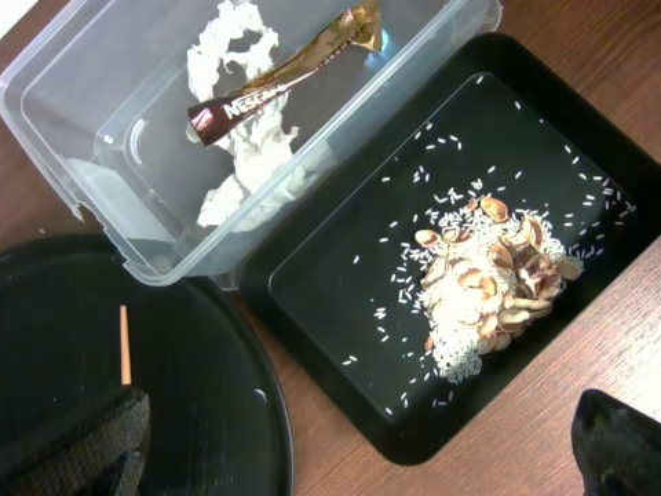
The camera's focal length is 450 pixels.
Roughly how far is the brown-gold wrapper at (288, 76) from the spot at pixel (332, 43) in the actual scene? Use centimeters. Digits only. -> 4.4
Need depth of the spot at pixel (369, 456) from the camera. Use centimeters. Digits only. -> 34.0
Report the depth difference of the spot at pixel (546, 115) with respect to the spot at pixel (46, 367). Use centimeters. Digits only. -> -6.2
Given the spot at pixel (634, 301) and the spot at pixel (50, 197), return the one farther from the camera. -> spot at pixel (50, 197)
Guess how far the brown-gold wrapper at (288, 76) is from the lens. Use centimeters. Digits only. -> 34.8
